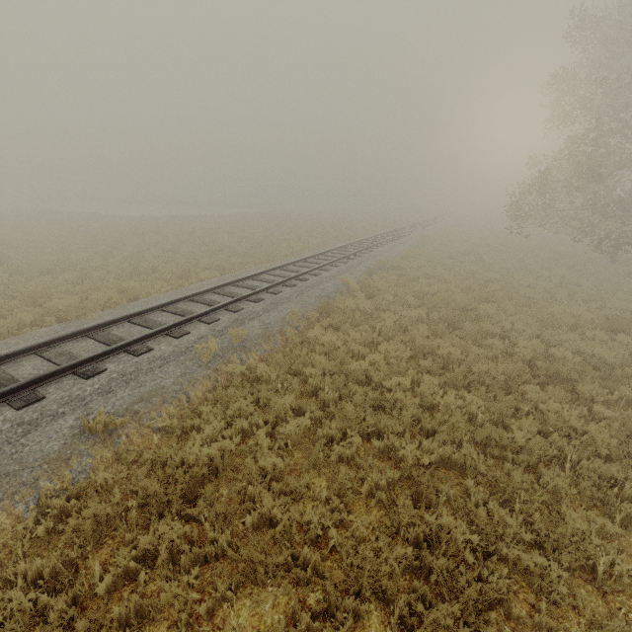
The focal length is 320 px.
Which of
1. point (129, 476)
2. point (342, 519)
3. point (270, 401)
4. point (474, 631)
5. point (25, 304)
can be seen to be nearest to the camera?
point (474, 631)

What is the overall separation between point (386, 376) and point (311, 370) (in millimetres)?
1710

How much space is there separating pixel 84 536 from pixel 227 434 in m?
2.23

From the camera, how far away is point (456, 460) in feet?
17.2

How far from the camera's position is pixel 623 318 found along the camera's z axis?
10.6 metres

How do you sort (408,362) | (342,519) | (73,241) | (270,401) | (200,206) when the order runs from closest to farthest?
(342,519) → (270,401) → (408,362) → (73,241) → (200,206)

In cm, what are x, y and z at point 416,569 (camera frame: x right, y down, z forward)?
(123, 312, 389)

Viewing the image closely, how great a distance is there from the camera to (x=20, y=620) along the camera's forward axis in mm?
3119

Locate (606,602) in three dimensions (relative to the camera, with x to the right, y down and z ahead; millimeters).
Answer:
(3390, 3344, 3684)

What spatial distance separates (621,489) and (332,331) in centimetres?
656

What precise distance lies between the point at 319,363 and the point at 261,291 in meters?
4.84

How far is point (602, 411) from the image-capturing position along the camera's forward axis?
21.3 feet

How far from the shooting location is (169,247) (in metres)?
20.3

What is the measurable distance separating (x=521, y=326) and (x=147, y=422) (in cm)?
1048

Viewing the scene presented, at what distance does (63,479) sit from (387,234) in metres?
27.7

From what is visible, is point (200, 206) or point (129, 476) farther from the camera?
point (200, 206)

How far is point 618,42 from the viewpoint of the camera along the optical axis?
16.5 meters

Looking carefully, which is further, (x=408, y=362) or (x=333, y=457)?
(x=408, y=362)

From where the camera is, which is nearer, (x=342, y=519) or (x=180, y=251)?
(x=342, y=519)

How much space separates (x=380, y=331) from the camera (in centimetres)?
1002

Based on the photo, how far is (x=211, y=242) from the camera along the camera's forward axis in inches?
916

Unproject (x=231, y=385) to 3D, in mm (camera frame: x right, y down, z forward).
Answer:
(-1826, 1506, 6836)
